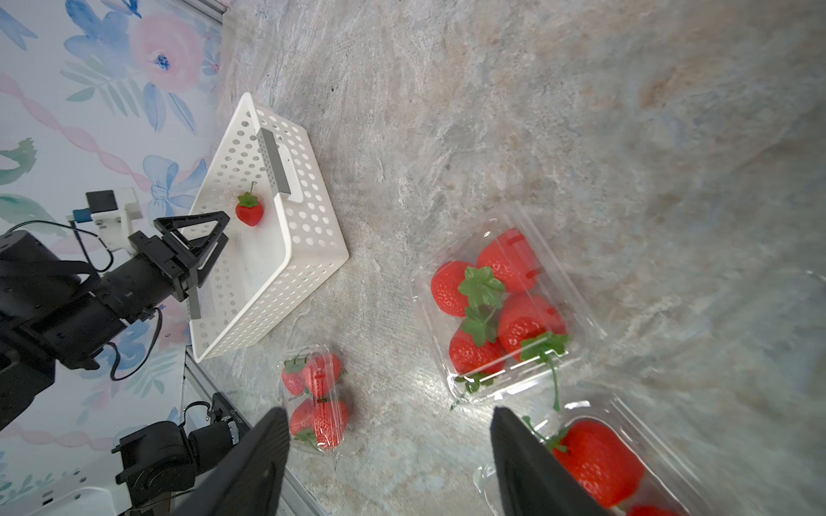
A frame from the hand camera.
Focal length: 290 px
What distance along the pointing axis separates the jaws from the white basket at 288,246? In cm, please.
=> 17.5 centimetres
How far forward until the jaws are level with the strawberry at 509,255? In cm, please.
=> 10.0 centimetres
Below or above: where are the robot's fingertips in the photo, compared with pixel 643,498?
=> above
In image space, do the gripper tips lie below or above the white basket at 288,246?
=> below
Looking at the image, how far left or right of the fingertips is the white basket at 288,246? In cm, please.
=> 9.8 centimetres to the left
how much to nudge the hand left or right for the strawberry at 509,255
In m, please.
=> 0.070 metres to the right
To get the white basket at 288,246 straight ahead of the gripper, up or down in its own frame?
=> down
